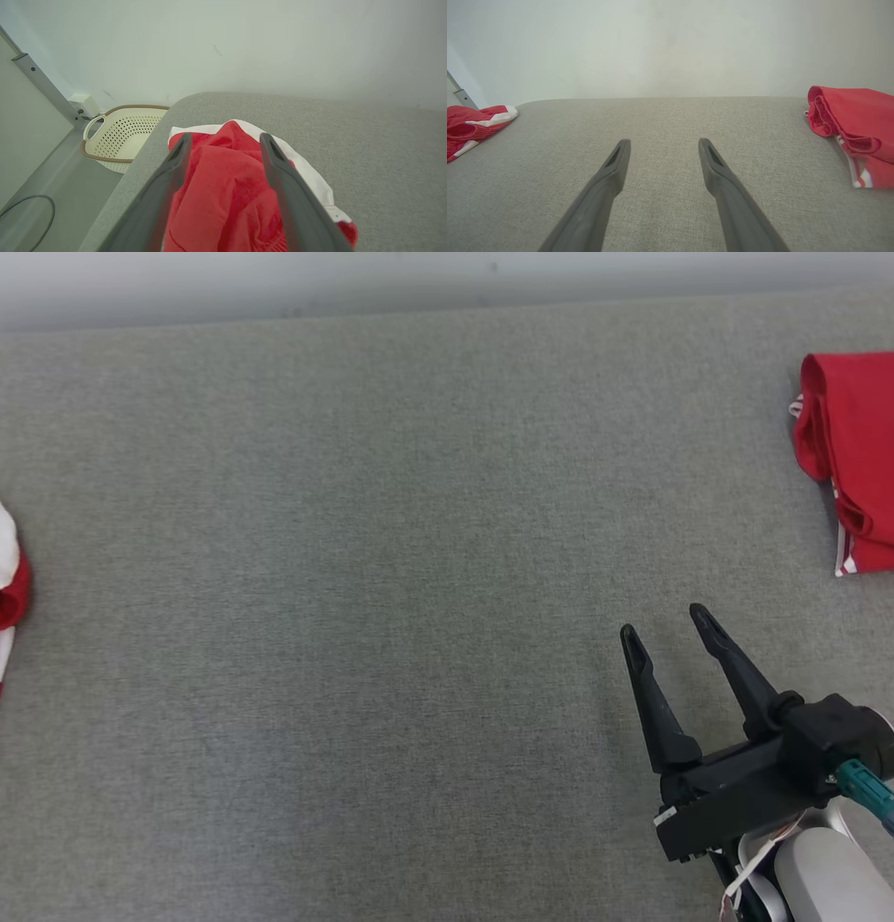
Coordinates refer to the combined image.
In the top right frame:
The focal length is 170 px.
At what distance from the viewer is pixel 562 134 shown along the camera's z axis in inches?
10.93

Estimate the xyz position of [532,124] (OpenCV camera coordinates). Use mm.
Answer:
(-274, 1, 333)

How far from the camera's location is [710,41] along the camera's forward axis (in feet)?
1.432

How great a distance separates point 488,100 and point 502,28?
1.469 ft

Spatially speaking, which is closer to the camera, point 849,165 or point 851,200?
point 851,200

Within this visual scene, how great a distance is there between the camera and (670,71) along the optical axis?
507 millimetres

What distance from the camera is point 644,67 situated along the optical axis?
1.714 feet

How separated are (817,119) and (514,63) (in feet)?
3.123

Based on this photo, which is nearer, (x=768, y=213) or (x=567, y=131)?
(x=768, y=213)

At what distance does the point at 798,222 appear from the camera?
0.416 ft

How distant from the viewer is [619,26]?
1.567ft

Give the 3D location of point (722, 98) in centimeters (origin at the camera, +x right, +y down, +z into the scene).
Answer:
(10.6, -5.3, 34.8)

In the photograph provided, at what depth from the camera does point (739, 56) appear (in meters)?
0.435

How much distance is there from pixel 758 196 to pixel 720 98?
23.0 centimetres

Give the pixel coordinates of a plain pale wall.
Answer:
(671, 45)

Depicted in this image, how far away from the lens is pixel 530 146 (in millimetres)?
260

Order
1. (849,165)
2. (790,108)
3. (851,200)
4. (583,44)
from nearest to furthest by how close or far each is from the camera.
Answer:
(851,200), (849,165), (790,108), (583,44)

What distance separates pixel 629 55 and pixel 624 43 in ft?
0.114
